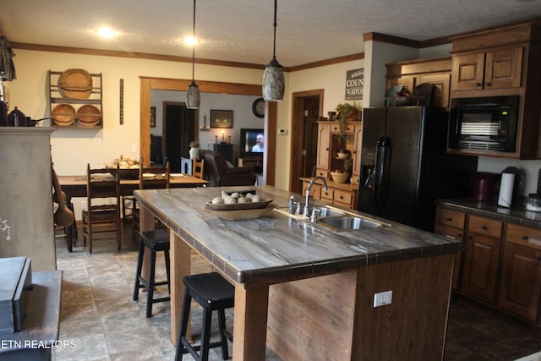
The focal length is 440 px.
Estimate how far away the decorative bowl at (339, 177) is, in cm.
557.0
